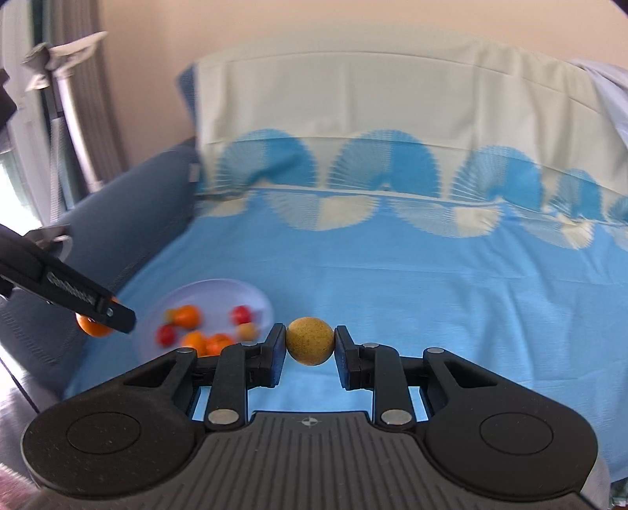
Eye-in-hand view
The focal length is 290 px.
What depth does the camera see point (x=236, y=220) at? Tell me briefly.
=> Approximately 635 mm.
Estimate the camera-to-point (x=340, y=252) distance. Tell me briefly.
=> About 530 mm.
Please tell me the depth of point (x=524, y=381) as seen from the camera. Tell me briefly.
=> Estimated at 272 mm.
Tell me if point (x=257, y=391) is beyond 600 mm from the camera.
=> No
